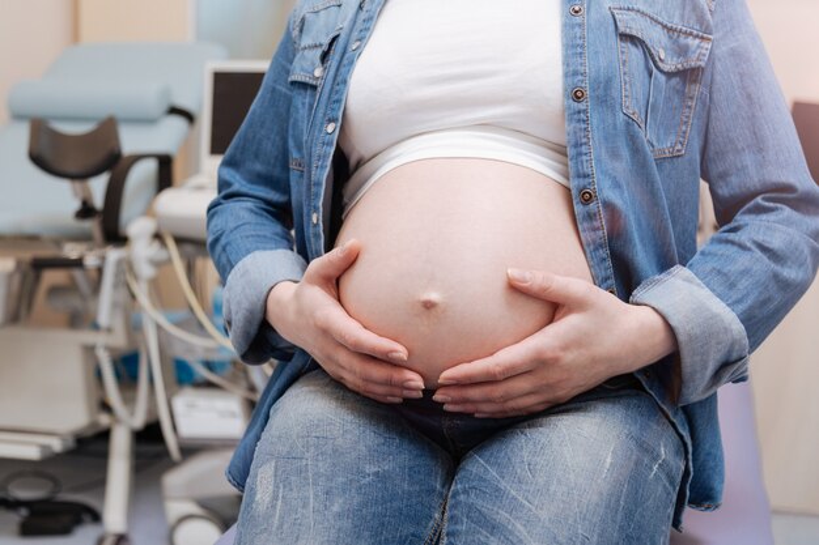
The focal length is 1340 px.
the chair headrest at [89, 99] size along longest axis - 0.41 m
